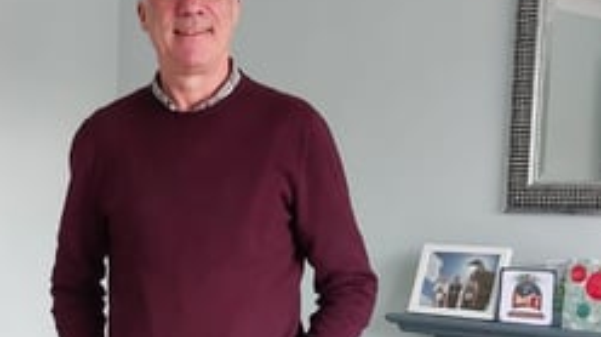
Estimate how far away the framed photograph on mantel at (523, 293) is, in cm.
284.2
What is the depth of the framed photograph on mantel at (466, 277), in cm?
300.8
